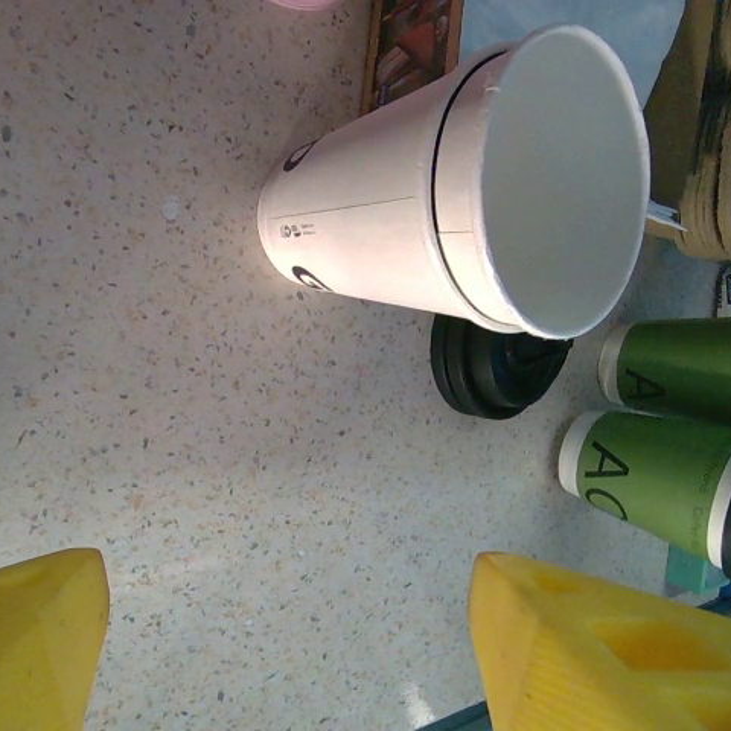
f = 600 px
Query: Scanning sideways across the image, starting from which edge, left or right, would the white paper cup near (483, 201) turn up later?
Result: Left
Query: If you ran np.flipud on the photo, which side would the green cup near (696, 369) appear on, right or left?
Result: Right
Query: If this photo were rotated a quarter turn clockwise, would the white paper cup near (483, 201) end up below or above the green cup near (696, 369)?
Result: Above
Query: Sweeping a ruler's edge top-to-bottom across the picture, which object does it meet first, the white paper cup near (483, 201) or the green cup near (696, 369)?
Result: The white paper cup
